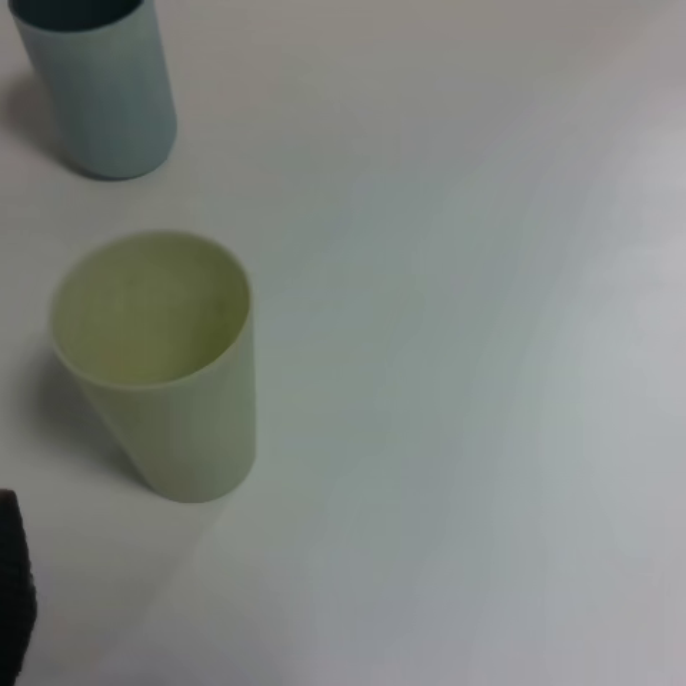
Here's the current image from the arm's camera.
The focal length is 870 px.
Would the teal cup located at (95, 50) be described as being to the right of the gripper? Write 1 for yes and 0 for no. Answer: 0
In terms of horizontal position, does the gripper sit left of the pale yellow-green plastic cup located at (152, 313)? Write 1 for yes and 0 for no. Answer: 0
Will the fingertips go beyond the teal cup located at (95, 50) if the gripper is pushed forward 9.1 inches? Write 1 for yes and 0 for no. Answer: 0
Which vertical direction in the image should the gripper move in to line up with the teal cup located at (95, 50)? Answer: up
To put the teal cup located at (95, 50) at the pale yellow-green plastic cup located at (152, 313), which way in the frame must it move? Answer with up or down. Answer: down
